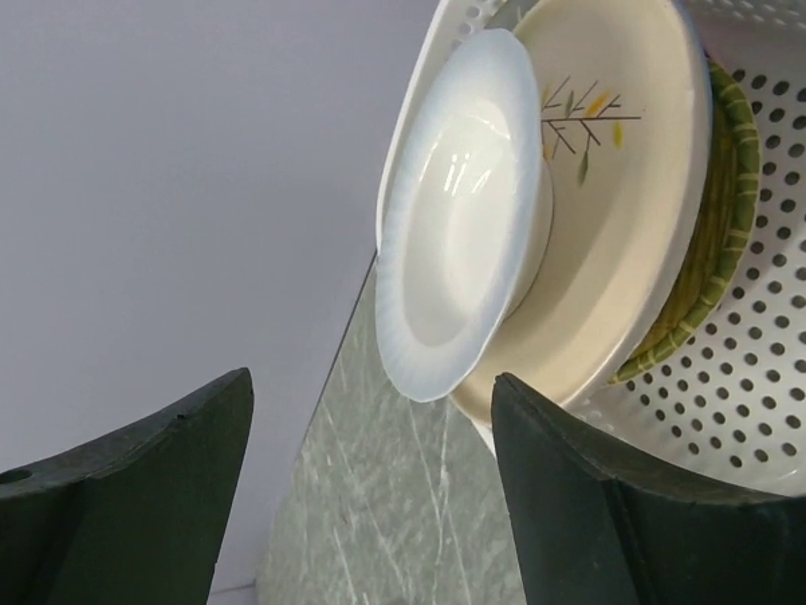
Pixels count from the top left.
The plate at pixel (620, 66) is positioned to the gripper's right.
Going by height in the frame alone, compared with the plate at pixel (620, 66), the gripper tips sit lower.
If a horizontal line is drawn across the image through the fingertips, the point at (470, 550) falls below it.
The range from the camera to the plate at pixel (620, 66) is 0.206 meters.
